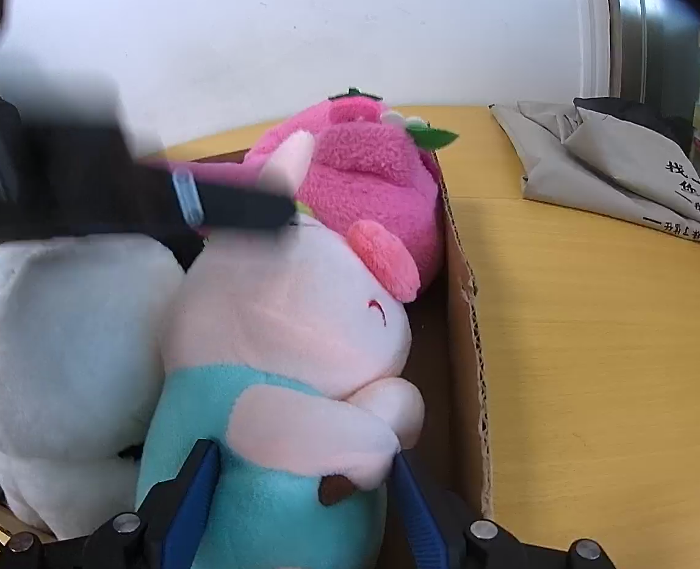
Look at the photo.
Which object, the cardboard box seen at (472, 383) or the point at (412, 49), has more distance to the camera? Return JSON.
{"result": "point at (412, 49)"}
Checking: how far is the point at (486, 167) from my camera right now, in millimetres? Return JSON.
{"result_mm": 485}
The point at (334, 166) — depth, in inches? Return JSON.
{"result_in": 7.9}
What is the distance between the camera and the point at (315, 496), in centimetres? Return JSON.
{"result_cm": 9.4}
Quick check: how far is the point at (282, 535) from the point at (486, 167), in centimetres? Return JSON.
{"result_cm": 50.9}
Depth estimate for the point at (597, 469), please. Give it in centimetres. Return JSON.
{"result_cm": 18.1}
